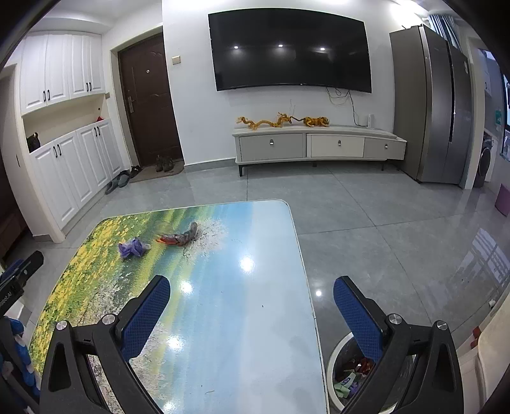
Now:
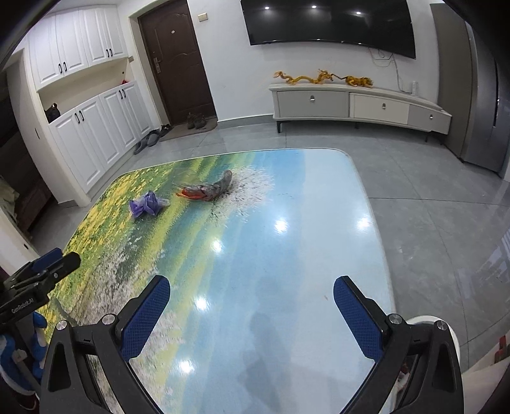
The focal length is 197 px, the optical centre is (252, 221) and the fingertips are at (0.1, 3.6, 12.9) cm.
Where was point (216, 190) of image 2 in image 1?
[186, 238]
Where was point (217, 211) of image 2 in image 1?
[187, 253]
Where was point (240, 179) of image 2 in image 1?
[203, 228]
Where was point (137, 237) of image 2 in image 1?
[127, 272]
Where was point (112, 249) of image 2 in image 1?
[106, 282]
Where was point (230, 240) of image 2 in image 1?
[197, 275]
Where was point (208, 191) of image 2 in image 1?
[180, 238]
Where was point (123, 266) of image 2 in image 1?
[118, 294]
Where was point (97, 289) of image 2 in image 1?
[97, 312]
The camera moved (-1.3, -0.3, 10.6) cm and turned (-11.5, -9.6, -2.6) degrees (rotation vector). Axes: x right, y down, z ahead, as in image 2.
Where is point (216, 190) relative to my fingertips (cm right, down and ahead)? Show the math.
Match in image 1: (186, 238)
Lens distortion: small
Without the rotation = (186, 238) rotated by (11.5, 9.6, 2.6) degrees = (221, 196)
Disparity in y = 196 - 190 = 6 px, too small to triangulate
Estimated depth ≈ 28.4 cm
Right of the camera ≈ -5.3 cm
Down from the camera ≈ -4.7 cm
From the fingertips = (right, down, depth) - fingertips = (-5.3, -4.7, 28.4) - (0.1, 3.6, 12.9) = (-5.4, -8.3, 15.5) cm
Between the fingers? no
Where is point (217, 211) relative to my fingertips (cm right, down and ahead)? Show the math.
Match in image 1: (187, 253)
Lens distortion: small
Without the rotation = (187, 253) rotated by (11.5, 9.6, 2.6) degrees = (222, 211)
Disparity in x = 222 - 217 = 5 px, too small to triangulate
Estimated depth ≈ 27.2 cm
Right of the camera = (x - centre x) × depth / focal length = (217 - 252) × 27.2 / 197 = -4.8 cm
Down from the camera = (y - centre y) × depth / focal length = (211 - 221) × 27.2 / 197 = -1.4 cm
From the fingertips = (right, down, depth) - fingertips = (-4.8, -1.4, 27.2) - (0.1, 3.6, 12.9) = (-4.9, -5.0, 14.3) cm
Between the fingers? no
